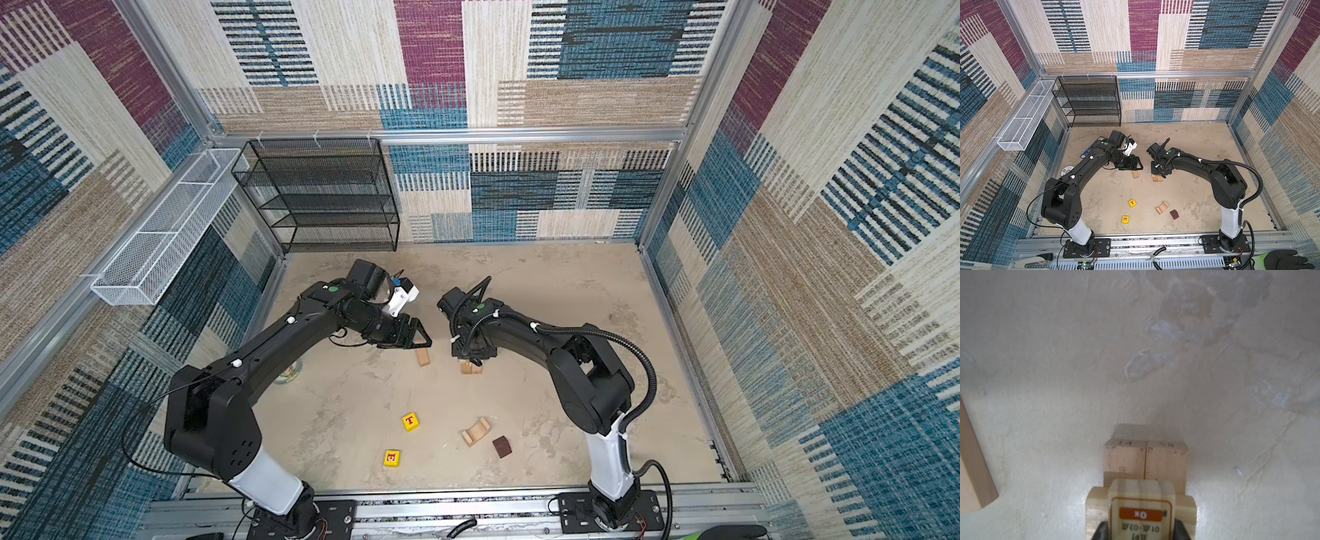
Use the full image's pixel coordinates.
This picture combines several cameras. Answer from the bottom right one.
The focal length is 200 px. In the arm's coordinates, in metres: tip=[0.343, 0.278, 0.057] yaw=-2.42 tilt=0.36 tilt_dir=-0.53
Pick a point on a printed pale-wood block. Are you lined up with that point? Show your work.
Printed pale-wood block: pixel (1140, 500)
Where the gripper would land: (1138, 535)
Error right in the picture: about 0.002 m
Error up in the picture: about 0.020 m
Picture right, in the arm's axes = (cos(yaw), sin(yaw)) = (cos(-2.42), sin(-2.42)) = (-0.751, -0.661)
Picture up, in the arm's axes = (-sin(yaw), cos(yaw)) = (0.661, -0.751)
Move = error right * picture right + error up * picture up = 0.002 * (-0.751, -0.661) + 0.020 * (0.661, -0.751) = (0.012, -0.016) m
Goal = tip + move = (0.343, 0.278) + (0.012, -0.016) = (0.355, 0.262) m
Distance to move = sqrt(0.012^2 + (-0.016)^2) = 0.02000 m
Lined up (within 0.02 m)? 0.02000 >= 0.02, so no
